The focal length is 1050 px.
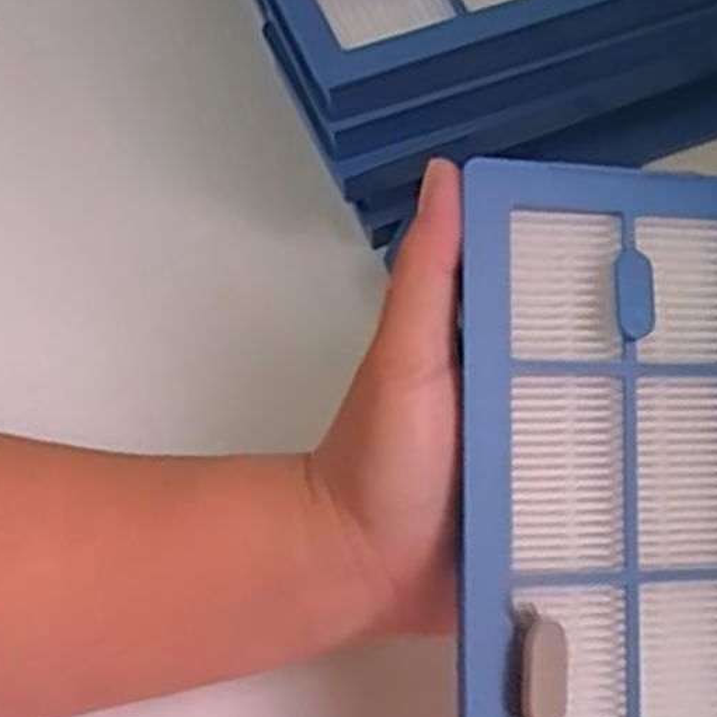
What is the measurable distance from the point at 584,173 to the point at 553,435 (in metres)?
0.067

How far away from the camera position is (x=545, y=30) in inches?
13.37

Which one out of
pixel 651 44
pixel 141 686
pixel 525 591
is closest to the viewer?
pixel 525 591

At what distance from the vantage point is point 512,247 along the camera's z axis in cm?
26.4

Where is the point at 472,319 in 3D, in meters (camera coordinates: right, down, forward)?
(0.028, -0.009, 0.259)

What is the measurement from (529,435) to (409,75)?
0.128 meters

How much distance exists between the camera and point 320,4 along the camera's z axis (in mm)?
344

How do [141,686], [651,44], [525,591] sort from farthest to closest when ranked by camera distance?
[651,44] → [141,686] → [525,591]

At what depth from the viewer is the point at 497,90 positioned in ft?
1.150

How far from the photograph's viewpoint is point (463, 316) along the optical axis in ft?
0.850

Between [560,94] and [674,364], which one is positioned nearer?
[674,364]

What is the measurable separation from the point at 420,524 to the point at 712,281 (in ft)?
0.329

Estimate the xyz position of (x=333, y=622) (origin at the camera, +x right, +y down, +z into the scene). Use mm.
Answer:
(-7, 70, 275)

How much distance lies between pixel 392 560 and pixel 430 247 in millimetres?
78

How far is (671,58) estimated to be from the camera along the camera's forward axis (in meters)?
0.372

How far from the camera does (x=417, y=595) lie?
270 mm

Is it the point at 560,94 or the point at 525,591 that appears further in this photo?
the point at 560,94

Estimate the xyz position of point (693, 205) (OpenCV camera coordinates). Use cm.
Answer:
(8.8, -4.0, 27.4)

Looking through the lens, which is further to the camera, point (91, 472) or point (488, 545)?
point (91, 472)

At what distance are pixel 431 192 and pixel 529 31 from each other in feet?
0.337

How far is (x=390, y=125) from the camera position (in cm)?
34.5

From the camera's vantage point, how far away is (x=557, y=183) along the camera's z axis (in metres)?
0.266
